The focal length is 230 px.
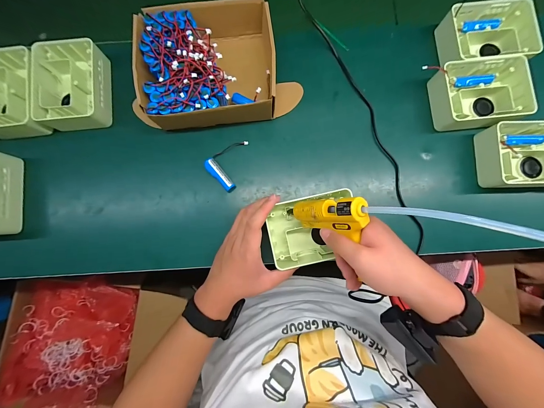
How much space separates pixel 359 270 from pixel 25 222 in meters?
0.567

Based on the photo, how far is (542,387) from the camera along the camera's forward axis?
258mm

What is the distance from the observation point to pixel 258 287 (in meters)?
0.358

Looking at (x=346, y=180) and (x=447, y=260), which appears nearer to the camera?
(x=346, y=180)

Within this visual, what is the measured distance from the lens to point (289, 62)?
0.455 m

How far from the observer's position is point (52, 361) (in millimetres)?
758

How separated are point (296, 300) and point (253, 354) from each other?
0.398 ft

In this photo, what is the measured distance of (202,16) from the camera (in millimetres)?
402

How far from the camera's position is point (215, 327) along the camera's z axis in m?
0.353

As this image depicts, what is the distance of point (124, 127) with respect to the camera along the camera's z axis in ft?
1.446

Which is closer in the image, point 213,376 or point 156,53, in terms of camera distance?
point 156,53

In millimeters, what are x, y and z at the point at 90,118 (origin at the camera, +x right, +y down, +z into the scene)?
(-308, -145, 398)

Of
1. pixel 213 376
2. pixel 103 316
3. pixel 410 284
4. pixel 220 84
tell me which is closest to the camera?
pixel 410 284

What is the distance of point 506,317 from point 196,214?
105.7 centimetres

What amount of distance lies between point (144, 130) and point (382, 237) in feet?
1.428

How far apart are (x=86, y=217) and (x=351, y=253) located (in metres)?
0.446

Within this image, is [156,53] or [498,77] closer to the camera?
[156,53]

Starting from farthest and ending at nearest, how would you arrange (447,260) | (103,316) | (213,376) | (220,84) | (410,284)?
(103,316), (447,260), (213,376), (220,84), (410,284)

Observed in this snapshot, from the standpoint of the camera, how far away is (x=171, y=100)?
0.367m

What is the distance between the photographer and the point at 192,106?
1.190 ft

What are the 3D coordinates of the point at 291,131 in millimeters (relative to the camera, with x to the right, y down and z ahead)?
(36, -134, 433)

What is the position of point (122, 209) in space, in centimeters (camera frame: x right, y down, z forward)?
(-26.9, 1.0, 42.2)

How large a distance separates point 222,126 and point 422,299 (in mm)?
400
